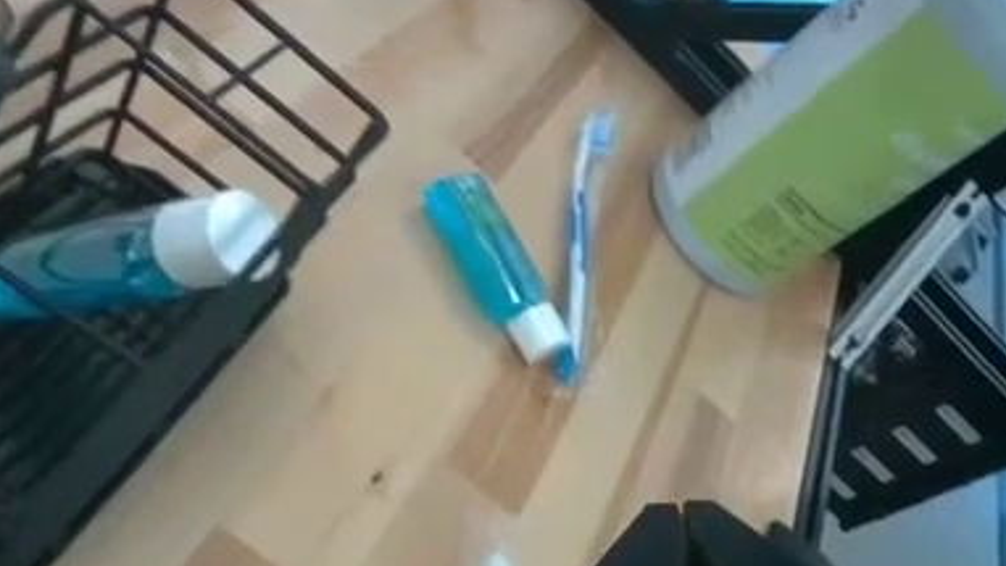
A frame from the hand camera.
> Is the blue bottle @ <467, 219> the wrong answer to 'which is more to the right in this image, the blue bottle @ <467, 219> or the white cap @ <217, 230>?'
no
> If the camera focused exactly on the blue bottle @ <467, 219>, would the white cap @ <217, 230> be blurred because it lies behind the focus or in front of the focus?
in front of the focus
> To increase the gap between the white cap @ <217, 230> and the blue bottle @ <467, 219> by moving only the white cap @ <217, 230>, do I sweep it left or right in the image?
left
